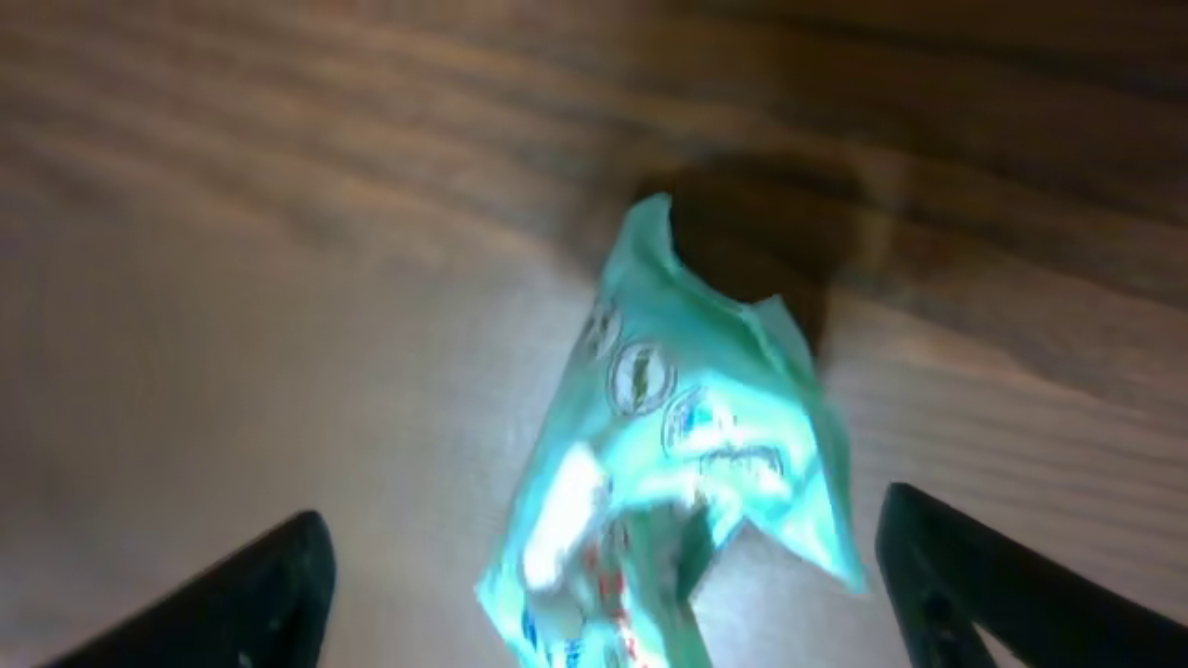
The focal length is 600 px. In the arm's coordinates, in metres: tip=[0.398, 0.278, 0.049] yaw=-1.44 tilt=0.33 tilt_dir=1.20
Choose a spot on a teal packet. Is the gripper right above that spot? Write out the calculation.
Teal packet: pixel (687, 446)
Spot straight below the gripper: (608, 509)
Error right in the image ≈ 0.013 m
Error up in the image ≈ 0.015 m
Image right, in the arm's axes = (cos(yaw), sin(yaw)) = (cos(-1.44), sin(-1.44)) = (0.130, -0.991)
Image up, in the arm's axes = (-sin(yaw), cos(yaw)) = (0.991, 0.130)
Move = error right · image right + error up · image up = 0.013 · (0.130, -0.991) + 0.015 · (0.991, 0.130) = (0.017, -0.011) m
New position = tip + move = (0.398, 0.278) + (0.017, -0.011) = (0.415, 0.267) m
Distance to move = √(0.017² + (-0.011)²) = 0.02025 m
Lined up (within 0.02 m)? 0.02025 ≥ 0.02, so no
